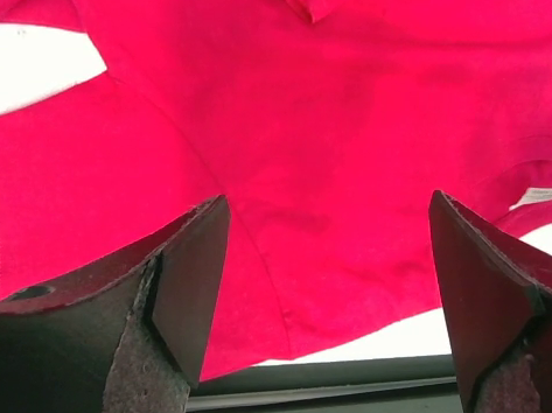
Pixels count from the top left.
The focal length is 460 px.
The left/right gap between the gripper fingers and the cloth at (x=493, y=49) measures 12 cm to the right.
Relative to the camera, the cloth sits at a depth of 33 cm.
